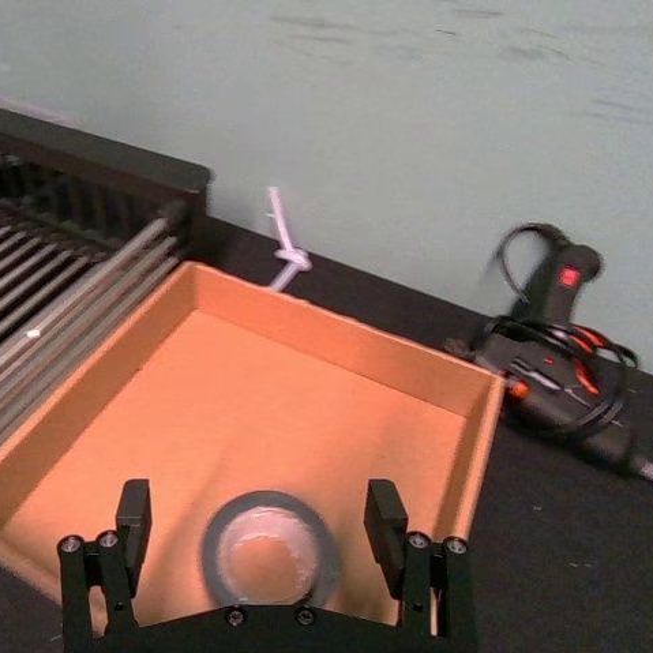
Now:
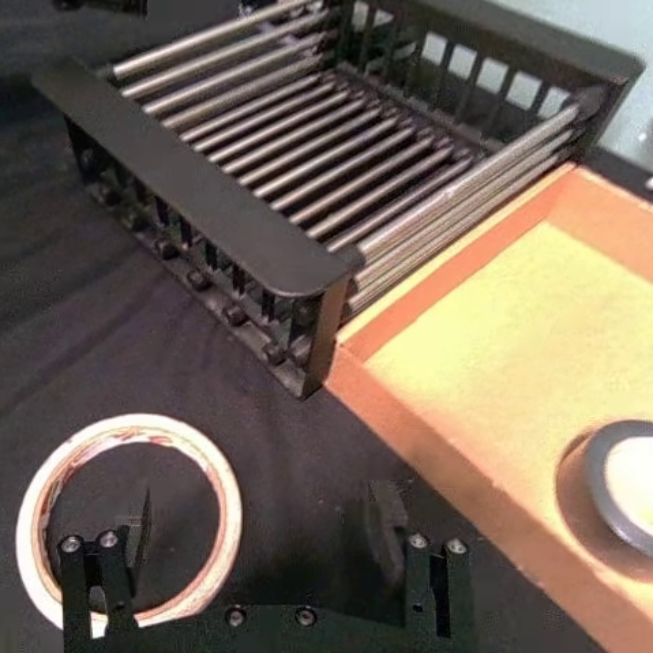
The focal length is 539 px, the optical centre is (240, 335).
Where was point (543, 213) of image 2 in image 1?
[188, 304]
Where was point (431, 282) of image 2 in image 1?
[63, 411]
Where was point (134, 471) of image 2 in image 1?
out of view
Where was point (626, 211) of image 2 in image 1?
[245, 292]
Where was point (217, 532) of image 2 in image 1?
out of view
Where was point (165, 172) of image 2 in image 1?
out of view
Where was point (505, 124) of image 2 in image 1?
hidden
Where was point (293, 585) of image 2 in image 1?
out of view
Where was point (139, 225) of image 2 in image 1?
out of view
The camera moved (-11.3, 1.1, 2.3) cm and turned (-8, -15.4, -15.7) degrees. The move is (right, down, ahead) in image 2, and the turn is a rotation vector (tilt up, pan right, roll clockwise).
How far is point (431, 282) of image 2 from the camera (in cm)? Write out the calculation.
In image 1: (63, 411)
Lens distortion: small
Corrected for the turn = (63, 411) rotated by (8, 15.4, 15.7) degrees = (210, 305)
Parallax in x = 210 - 431 = -221 px
Pixels from centre = 210 - 240 = -30 px
Depth = (focal length · move right - pixels from centre · move ahead) / parallax = (539 · (-11.3) - (-30) · 2.3) / (-221) = (-6090.7 - (-69)) / (-221) = -6021.7 / (-221) = 27.2 cm
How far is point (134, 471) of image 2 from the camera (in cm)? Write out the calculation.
In image 1: out of view, so can't triangulate
Estimated depth ≈ 24.3 cm
